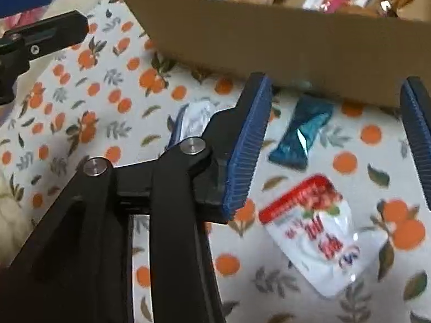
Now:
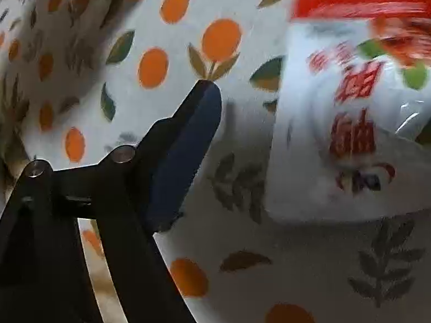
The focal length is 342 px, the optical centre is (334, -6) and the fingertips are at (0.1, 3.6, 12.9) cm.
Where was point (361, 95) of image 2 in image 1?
[320, 232]
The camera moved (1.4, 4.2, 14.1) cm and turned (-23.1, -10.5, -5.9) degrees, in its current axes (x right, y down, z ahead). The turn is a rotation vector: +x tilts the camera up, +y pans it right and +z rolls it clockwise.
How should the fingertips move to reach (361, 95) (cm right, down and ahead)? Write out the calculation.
Same point in image 1: (320, 232)
Lens distortion: too large to triangulate
Depth by eye: about 10.8 cm
Right of the camera = (x - centre x) * depth / focal length = (361 - 334) * 10.8 / 342 = 0.9 cm
Down from the camera = (y - centre y) * depth / focal length = (95 - (-6)) * 10.8 / 342 = 3.2 cm
From the fingertips = (right, down, depth) - fingertips = (0.9, 3.2, 10.8) - (0.1, 3.6, 12.9) = (0.8, -0.4, -2.1) cm
Would the fingertips close on that exact spot? yes
